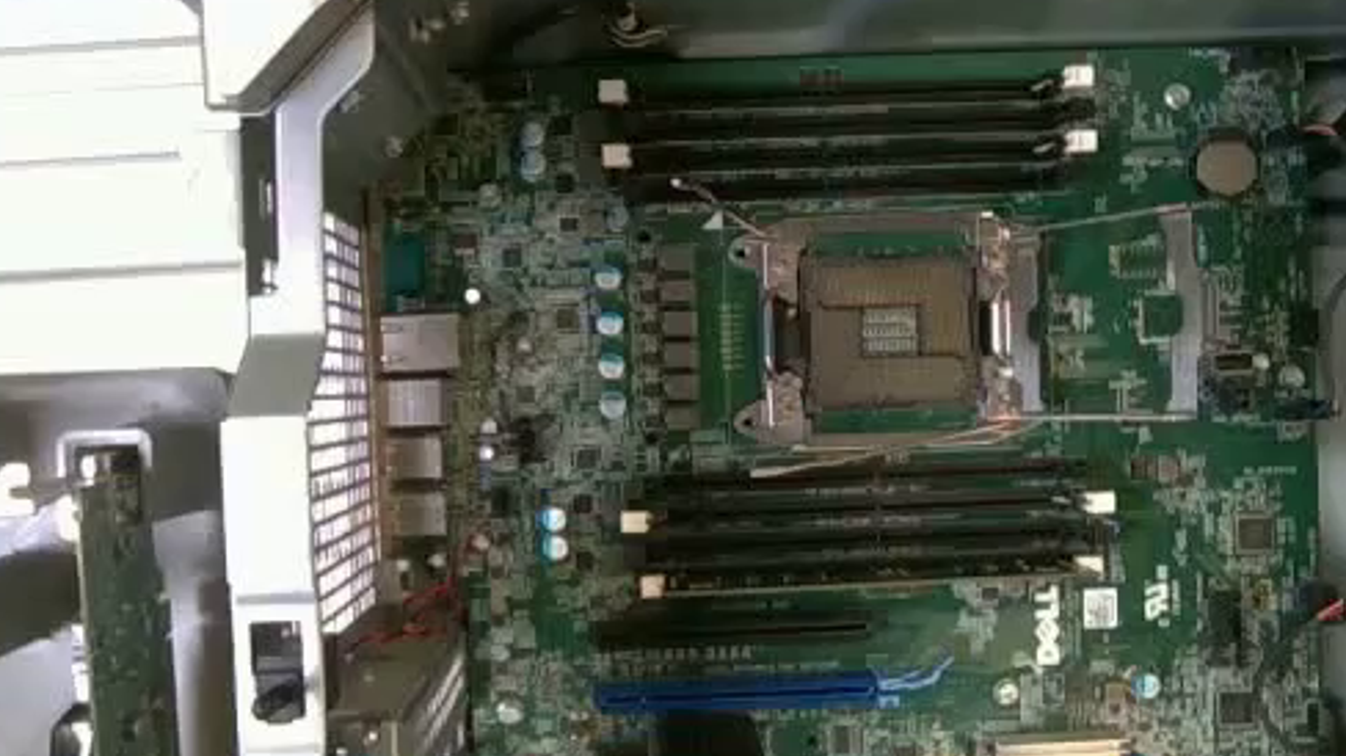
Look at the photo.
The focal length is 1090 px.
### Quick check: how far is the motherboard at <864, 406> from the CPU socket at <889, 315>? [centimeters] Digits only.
3.1

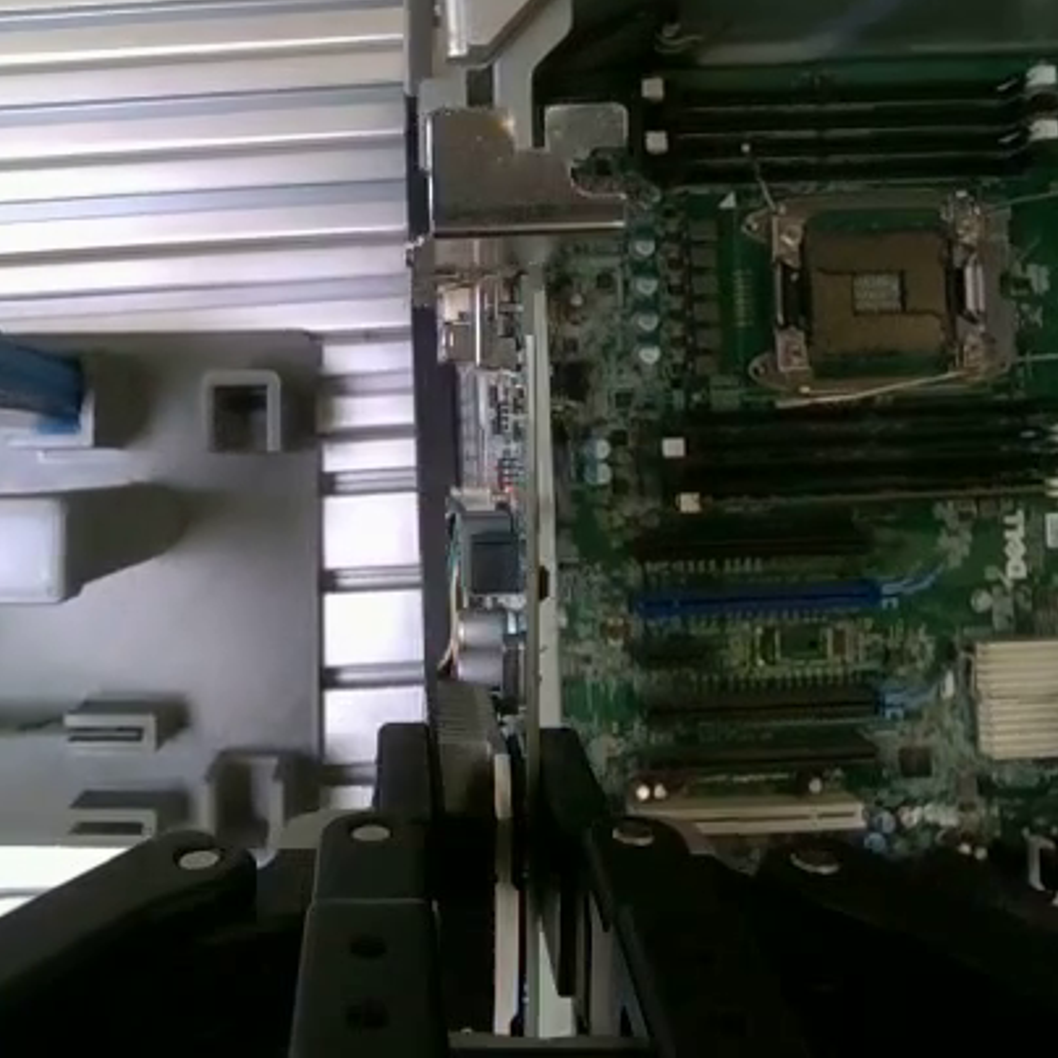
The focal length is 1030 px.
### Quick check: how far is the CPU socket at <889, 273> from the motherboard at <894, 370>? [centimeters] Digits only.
3.8

